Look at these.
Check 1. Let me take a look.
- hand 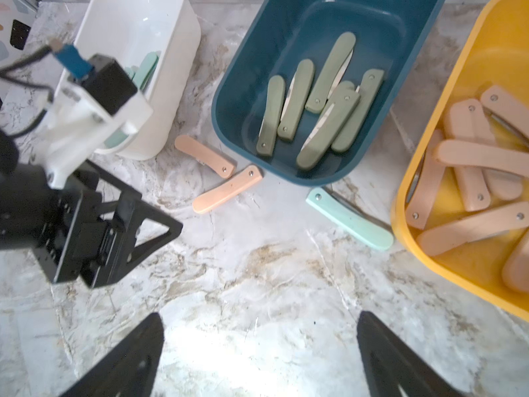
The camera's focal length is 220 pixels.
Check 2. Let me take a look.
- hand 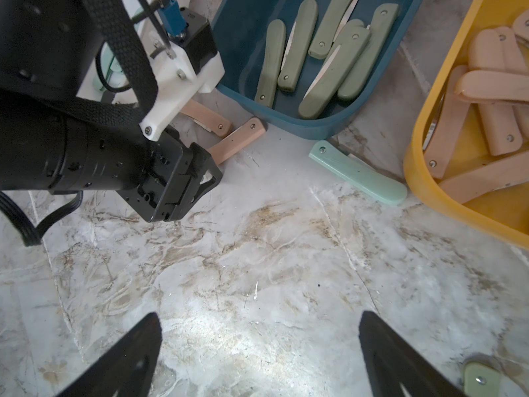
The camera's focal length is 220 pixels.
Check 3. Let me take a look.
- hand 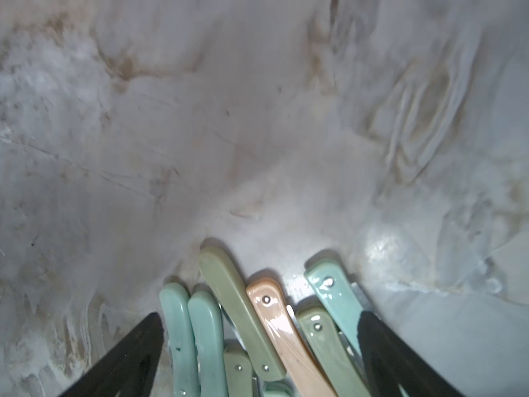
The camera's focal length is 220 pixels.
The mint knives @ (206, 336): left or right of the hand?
Looks like left.

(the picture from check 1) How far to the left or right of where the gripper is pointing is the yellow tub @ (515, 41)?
For the yellow tub @ (515, 41): 24.7 centimetres right.

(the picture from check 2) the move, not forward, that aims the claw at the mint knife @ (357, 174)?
Translate 9.1 centimetres right and 1.0 centimetres up.

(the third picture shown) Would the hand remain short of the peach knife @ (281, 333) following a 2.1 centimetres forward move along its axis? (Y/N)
Y.

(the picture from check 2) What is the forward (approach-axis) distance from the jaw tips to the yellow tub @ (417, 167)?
8.2 centimetres forward.

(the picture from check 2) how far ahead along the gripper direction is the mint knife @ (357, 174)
Approx. 14.1 centimetres.

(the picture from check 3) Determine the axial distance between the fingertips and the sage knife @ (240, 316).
About 4.0 centimetres along the axis.

